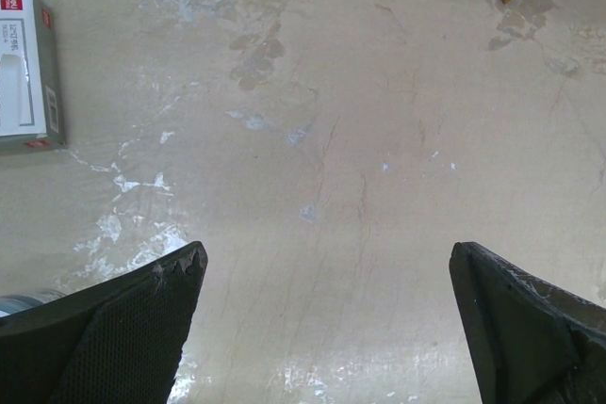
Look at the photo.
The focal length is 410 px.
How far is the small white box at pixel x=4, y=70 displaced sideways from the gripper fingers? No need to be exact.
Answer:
Left: 24 cm.
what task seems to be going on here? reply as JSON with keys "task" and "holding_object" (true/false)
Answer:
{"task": "unclear, gripper is open over a mostly bare surface", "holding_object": false}
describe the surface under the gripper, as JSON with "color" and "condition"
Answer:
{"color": "beige", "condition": "worn, with scuffs, stains and pale patches"}
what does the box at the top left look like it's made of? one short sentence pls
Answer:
It looks like it's made of printed cardboard.
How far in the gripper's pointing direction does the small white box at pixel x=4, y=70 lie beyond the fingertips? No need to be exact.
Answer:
16 cm.
